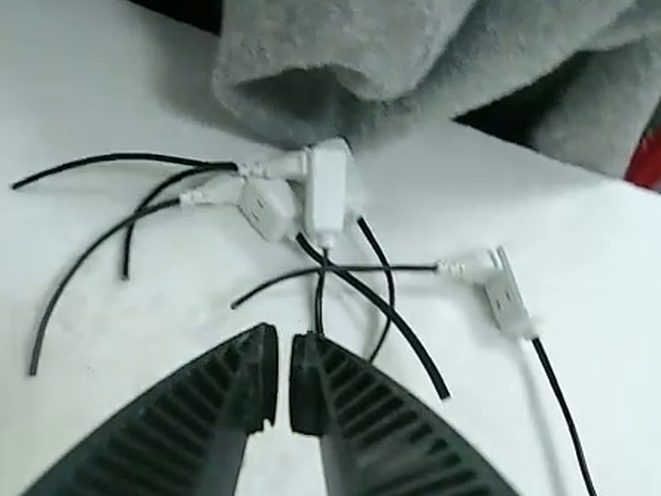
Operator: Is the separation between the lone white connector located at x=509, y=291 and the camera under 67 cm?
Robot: yes
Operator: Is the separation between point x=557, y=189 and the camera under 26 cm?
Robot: no
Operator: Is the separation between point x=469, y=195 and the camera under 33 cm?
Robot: no
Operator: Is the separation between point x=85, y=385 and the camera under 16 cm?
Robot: no
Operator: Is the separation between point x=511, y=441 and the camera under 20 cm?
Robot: no
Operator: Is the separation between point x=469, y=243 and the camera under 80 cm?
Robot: yes
